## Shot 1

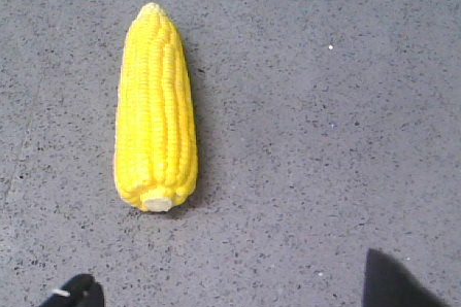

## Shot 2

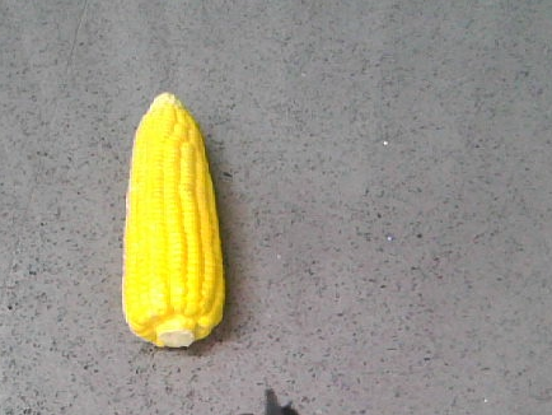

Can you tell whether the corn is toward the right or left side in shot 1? left
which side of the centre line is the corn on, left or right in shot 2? left
